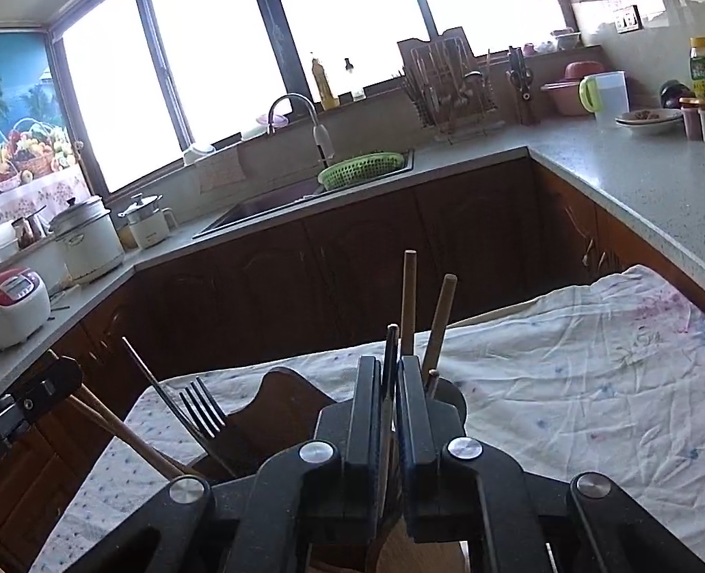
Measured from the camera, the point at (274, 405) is 0.2 meters away.
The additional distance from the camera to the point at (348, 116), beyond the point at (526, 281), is 0.4 meters.
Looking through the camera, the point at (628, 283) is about 0.4 meters away.
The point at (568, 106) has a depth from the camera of 1.4 meters.
